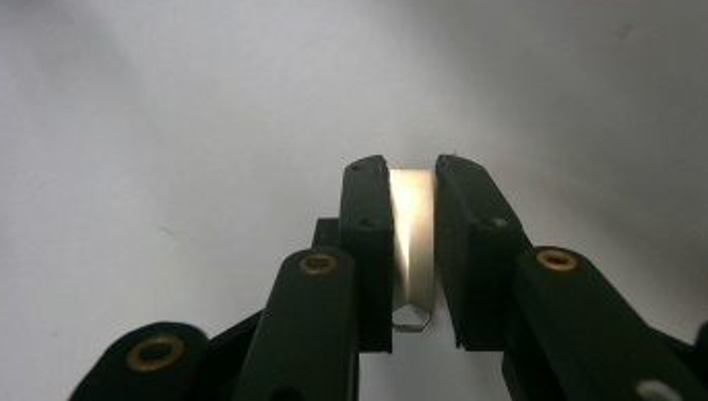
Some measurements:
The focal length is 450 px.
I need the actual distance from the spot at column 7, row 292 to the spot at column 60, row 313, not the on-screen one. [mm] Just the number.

24

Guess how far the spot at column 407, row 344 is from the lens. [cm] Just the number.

11.0

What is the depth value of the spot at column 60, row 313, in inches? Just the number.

5.7

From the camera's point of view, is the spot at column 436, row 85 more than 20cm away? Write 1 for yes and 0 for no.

0

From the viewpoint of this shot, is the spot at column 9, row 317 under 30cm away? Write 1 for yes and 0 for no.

1

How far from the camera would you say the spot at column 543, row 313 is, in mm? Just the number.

61

